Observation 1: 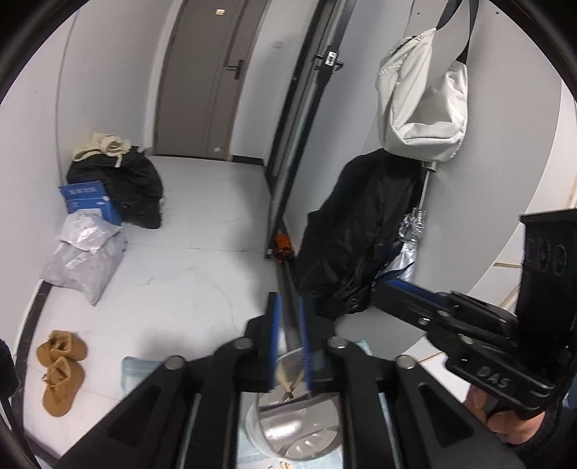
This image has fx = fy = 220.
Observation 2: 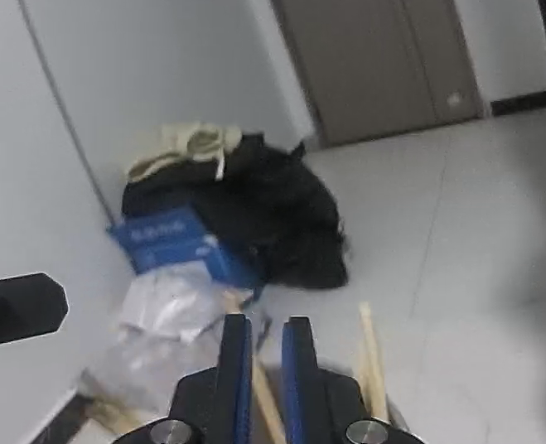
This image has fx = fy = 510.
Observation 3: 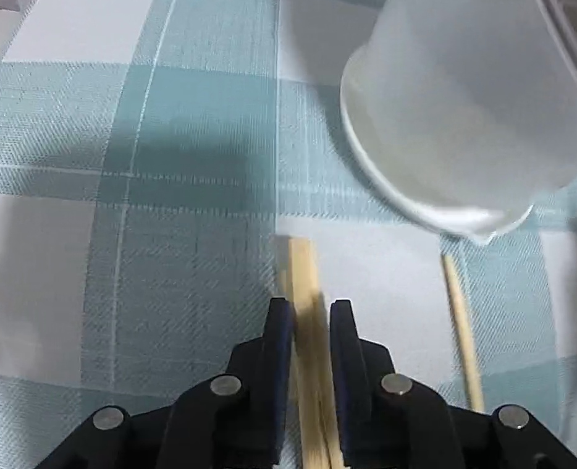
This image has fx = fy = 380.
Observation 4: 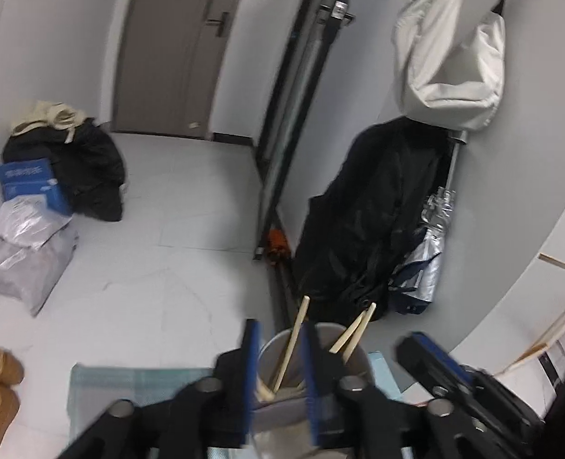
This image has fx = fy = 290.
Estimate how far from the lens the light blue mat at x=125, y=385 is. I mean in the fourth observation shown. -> 263 millimeters
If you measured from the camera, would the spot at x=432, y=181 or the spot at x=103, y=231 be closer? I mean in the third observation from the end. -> the spot at x=103, y=231
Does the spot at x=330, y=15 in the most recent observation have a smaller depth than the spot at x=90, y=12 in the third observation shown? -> no
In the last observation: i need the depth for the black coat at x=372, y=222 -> 437 millimeters
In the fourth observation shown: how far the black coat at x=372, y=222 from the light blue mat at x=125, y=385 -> 416 millimeters
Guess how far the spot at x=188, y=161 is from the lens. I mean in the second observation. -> 1306 millimeters
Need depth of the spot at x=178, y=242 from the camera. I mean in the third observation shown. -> 135 millimeters
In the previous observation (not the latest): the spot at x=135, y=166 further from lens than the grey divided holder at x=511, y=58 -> yes
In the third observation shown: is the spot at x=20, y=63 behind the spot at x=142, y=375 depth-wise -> yes
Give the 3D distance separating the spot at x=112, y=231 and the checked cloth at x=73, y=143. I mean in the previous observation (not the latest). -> 43 millimeters
